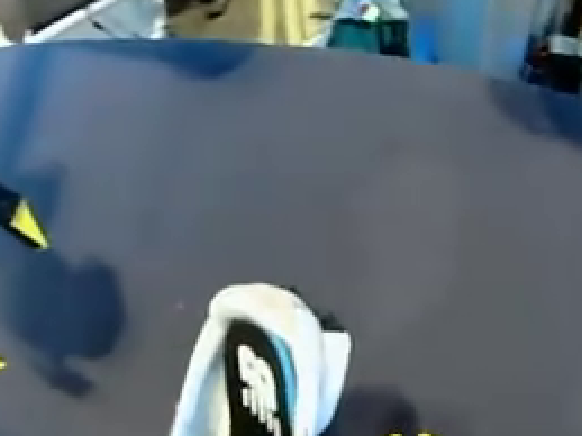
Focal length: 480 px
In the comparison between the shoe seen at (239,425) and the point at (533,221), the closer to the camera is the shoe seen at (239,425).
The image puts the point at (250,264) at a depth of 41.2 cm.
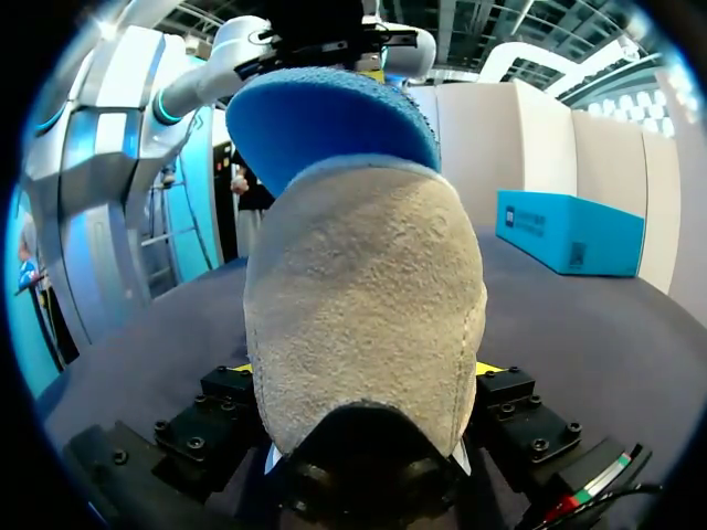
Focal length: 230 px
In the comparison between the point at (208,366) and the point at (323,253), the closer to the camera is the point at (323,253).
The image puts the point at (465,404) at a depth of 5.8 cm.
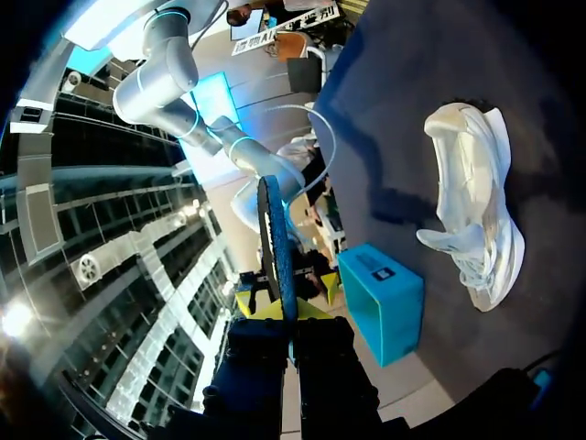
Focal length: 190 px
In the comparison between the point at (360,159) and the point at (287,187), the closer to the camera is the point at (287,187).
The image puts the point at (167,226) at a depth of 389.7 cm.
